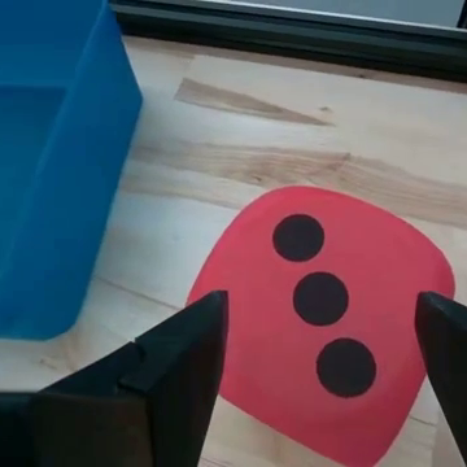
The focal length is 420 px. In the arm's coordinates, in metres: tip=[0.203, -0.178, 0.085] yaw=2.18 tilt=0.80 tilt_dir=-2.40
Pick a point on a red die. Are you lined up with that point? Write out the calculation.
Red die: at (322, 265)
Spot straight below the gripper: (327, 325)
Error right in the picture ≈ 0.000 m
Error up in the picture ≈ 0.019 m
Picture right, in the arm's axes = (cos(yaw), sin(yaw)) = (cos(2.18), sin(2.18)) = (-0.572, 0.820)
Picture up, in the arm's axes = (-sin(yaw), cos(yaw)) = (-0.820, -0.572)
Move = error right × picture right + error up × picture up = 0.000 × (-0.572, 0.820) + 0.019 × (-0.820, -0.572) = (-0.016, -0.011) m
New position = tip + move = (0.203, -0.178) + (-0.016, -0.011) = (0.187, -0.189) m
Length of the move = √((-0.016)² + (-0.011)²) = 0.019 m
Lined up (within 0.02 m)? 0.019 < 0.02, so yes
